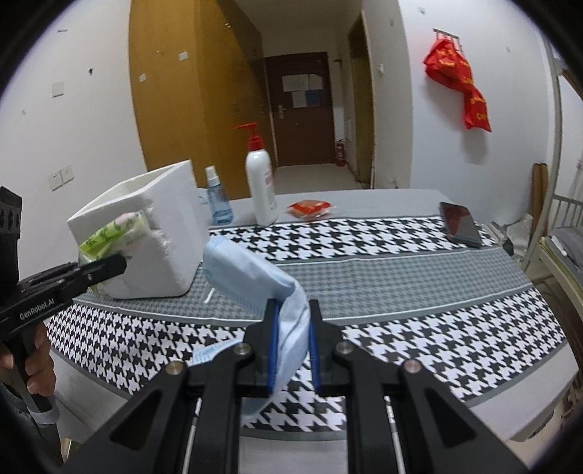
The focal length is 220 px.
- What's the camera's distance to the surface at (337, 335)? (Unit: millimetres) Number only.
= 88
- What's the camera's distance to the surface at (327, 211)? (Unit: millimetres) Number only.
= 458
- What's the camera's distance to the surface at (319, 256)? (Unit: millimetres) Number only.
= 340
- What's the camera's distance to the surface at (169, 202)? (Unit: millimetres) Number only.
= 264
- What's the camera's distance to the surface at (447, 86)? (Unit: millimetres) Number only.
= 802
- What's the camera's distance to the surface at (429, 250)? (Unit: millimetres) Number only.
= 318
